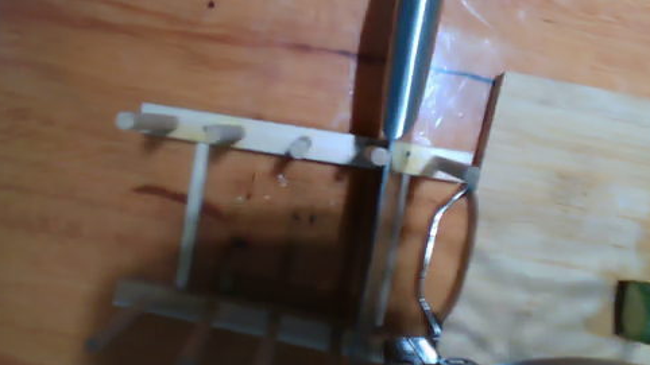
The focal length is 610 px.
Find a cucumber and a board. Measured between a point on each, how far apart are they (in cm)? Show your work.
Cucumber: pixel (649, 310), depth ≈ 36.2 cm
Board: pixel (594, 198), depth ≈ 38.6 cm
Offset in the image plane ≈ 7.0 cm
Depth offset = 38.6 - 36.2 = 2.4 cm
Straight-line distance = √(offset in the image plane² + depth offset²) = √(7.0² + 2.4²) = 7.4 cm
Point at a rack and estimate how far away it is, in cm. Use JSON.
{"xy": [258, 138], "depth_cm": 38.7}
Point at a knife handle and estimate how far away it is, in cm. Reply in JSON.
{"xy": [416, 49], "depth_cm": 29.6}
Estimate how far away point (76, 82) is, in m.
0.40
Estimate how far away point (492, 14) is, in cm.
38.9
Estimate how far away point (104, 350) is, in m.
0.42
